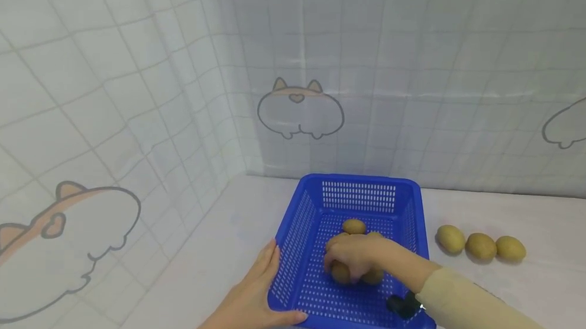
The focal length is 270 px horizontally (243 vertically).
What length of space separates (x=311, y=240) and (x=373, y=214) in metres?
0.16

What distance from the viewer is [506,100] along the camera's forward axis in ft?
1.59

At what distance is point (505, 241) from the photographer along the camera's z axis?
0.50 metres

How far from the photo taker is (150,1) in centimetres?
45.3

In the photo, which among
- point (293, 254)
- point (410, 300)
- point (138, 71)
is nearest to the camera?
point (410, 300)

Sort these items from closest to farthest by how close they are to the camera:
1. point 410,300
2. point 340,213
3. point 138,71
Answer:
point 410,300 → point 138,71 → point 340,213

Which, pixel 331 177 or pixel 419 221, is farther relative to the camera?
pixel 331 177

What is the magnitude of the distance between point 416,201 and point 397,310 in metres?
0.23

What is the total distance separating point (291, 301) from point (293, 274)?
0.05 meters

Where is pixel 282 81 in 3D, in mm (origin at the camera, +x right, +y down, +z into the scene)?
(-22, -199, 593)

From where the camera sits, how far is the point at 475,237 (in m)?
0.51

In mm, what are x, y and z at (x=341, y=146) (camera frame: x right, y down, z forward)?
(121, -50, 677)

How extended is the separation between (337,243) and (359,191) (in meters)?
0.20

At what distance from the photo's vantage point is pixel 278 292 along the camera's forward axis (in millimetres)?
477

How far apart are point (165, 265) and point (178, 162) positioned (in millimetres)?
248

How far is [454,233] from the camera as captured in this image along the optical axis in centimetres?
52.9

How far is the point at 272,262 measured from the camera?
45.8 cm

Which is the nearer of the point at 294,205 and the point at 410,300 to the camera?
the point at 410,300

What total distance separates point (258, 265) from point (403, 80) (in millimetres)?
457

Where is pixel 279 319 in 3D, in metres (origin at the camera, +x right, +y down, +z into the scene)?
(-0.017, 0.230, 0.376)

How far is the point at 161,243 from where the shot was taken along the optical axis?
1.905ft

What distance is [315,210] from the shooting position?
0.66 m

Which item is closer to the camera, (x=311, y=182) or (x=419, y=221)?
(x=419, y=221)
